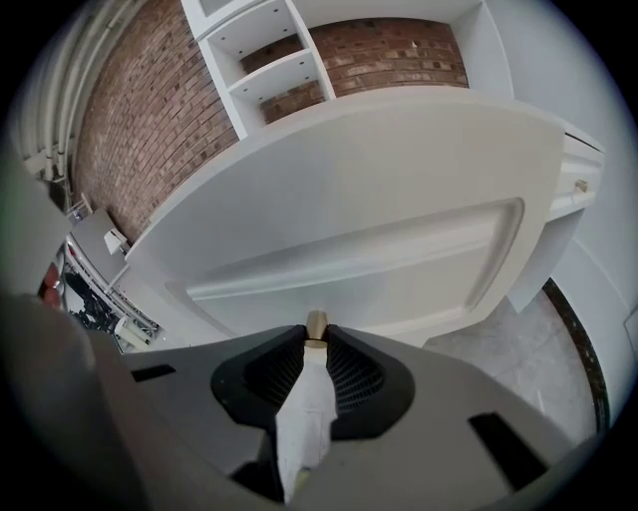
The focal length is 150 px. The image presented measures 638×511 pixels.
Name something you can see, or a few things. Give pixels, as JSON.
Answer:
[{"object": "small brass knob", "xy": [316, 321]}]

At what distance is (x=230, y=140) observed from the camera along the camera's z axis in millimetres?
579

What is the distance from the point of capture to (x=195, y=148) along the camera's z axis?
0.583m
